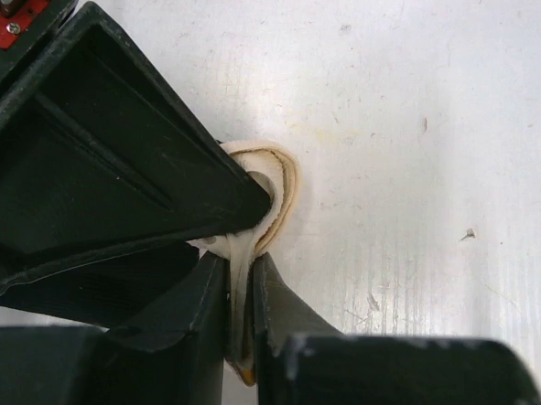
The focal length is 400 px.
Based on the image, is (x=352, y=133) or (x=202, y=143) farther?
(x=352, y=133)

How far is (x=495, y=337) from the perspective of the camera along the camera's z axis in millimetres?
157

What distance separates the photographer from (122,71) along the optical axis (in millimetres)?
94

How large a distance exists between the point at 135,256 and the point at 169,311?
0.256 feet

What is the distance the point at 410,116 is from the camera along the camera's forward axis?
0.576ft

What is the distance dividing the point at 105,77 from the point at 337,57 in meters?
0.118

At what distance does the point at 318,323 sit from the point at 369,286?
0.088 m

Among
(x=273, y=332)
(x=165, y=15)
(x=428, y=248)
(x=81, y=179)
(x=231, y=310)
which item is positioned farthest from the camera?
(x=165, y=15)

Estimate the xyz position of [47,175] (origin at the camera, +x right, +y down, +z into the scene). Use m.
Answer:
(-0.051, -0.006, 0.088)

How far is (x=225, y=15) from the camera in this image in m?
0.188

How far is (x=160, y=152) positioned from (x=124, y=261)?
0.068 m

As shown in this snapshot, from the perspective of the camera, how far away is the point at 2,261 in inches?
3.32

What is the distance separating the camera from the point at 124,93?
0.321ft

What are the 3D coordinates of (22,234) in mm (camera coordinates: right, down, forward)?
(-57, 7, 87)

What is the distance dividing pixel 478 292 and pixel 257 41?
0.144 metres

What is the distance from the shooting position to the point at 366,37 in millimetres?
184

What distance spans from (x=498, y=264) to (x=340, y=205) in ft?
0.222

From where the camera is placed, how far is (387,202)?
0.168 m

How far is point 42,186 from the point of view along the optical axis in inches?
3.47

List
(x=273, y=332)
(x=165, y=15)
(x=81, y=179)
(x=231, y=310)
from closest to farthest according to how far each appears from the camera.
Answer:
(x=273, y=332)
(x=81, y=179)
(x=231, y=310)
(x=165, y=15)

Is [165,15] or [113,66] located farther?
[165,15]

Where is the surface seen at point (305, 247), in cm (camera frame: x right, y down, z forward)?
(1.4, 1.9, 16.6)

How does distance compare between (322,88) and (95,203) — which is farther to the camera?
(322,88)
